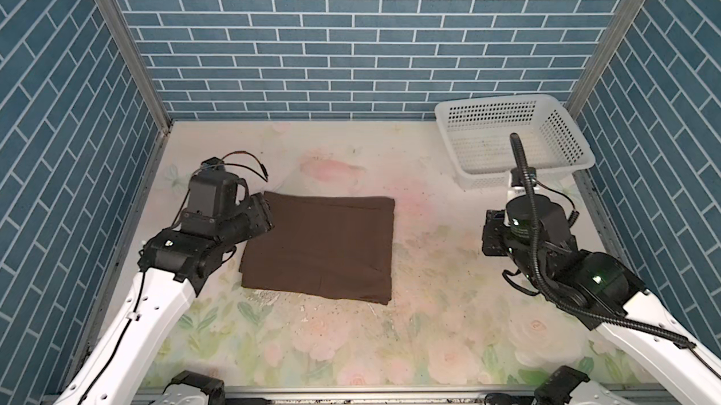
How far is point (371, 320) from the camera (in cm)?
87.5
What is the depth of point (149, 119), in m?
1.200
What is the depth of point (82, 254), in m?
0.890
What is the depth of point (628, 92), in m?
1.008
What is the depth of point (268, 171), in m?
0.698
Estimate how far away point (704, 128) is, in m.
0.784
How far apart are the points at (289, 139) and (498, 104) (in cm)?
59.2
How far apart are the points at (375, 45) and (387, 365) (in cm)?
73.6
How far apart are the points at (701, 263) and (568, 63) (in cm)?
56.1
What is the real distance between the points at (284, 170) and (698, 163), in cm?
90.1
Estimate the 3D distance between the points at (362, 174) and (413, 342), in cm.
44.0
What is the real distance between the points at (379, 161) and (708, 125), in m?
0.697
